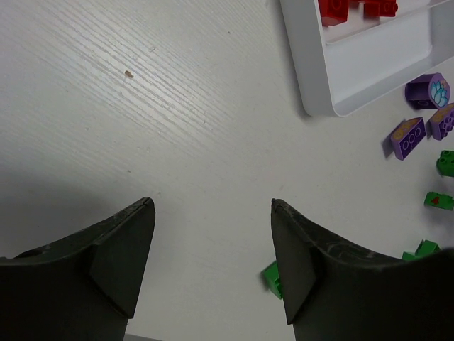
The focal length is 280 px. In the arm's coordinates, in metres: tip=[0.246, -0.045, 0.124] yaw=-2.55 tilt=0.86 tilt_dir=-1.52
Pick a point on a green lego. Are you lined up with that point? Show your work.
Green lego: pixel (270, 273)
Where the gripper would land if lowered vertically: (150, 172)
Gap right in the image ≈ 0.133 m
Gap up in the image ≈ -0.129 m
Image right, in the arm's axes = (cos(yaw), sin(yaw)) = (cos(-2.55), sin(-2.55)) = (-0.830, -0.558)
Image up, in the arm's axes = (-sin(yaw), cos(yaw)) = (0.558, -0.830)
Move = gap right * image right + gap up * image up = 0.133 * (-0.830, -0.558) + (-0.129) * (0.558, -0.830) = (-0.182, 0.033) m
Goal = tip + move = (0.246, -0.045) + (-0.182, 0.033) = (0.064, -0.012) m
Length of the move = sqrt((-0.182)^2 + 0.033^2) = 0.185 m
Lined up (within 0.02 m)? 0.185 >= 0.02, so no
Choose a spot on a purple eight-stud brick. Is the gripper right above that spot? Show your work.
Purple eight-stud brick: pixel (408, 134)
Where the gripper would land if lowered vertically: (150, 172)
Gap right in the image ≈ 0.362 m
Gap up in the image ≈ 0.028 m
Image right, in the arm's axes = (cos(yaw), sin(yaw)) = (cos(-2.55), sin(-2.55)) = (-0.830, -0.558)
Image up, in the arm's axes = (-sin(yaw), cos(yaw)) = (0.558, -0.830)
Move = gap right * image right + gap up * image up = 0.362 * (-0.830, -0.558) + 0.028 * (0.558, -0.830) = (-0.285, -0.225) m
Goal = tip + move = (0.246, -0.045) + (-0.285, -0.225) = (-0.039, -0.270) m
Length of the move = sqrt((-0.285)^2 + (-0.225)^2) = 0.363 m
Lined up (within 0.02 m)? 0.363 >= 0.02, so no
